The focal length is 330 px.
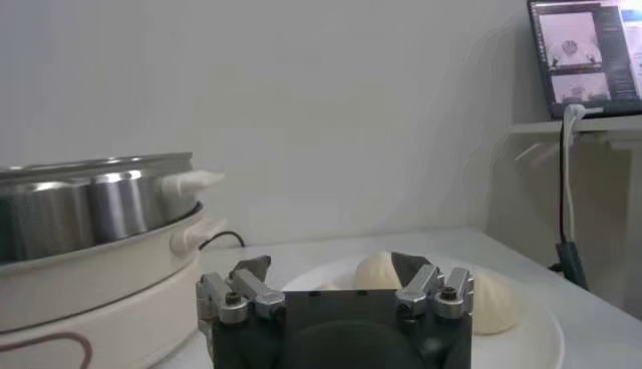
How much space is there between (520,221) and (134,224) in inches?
30.31

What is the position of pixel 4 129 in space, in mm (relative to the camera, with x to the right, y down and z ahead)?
(-647, -123, 664)

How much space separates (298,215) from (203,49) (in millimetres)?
388

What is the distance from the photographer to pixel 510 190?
2.430 feet

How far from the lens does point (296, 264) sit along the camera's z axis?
0.600 meters

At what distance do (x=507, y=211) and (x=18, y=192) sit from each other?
2.700 feet

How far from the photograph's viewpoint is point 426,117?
70.4cm

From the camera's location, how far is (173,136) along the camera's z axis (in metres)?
0.680

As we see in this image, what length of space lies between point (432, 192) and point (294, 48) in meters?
0.422

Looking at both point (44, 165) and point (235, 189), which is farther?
point (235, 189)

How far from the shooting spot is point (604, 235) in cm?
71.8

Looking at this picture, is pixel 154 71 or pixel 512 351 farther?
pixel 154 71

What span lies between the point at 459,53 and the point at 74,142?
0.820 m

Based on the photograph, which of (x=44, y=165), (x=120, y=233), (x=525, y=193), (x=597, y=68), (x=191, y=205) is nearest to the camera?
(x=44, y=165)

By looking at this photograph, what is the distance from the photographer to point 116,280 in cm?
30.7

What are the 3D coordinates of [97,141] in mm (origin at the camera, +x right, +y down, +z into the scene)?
(-465, -100, 675)

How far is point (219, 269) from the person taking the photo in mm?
605

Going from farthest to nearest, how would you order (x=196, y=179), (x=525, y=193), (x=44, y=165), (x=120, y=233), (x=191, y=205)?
(x=525, y=193), (x=191, y=205), (x=196, y=179), (x=120, y=233), (x=44, y=165)

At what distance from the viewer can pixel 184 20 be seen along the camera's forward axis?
2.115 ft

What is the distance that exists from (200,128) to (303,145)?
21.5 centimetres

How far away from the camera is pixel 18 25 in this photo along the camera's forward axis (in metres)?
0.632

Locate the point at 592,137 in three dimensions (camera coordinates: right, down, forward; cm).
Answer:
(44.1, -8.6, 53.7)

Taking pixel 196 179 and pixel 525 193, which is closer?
pixel 196 179
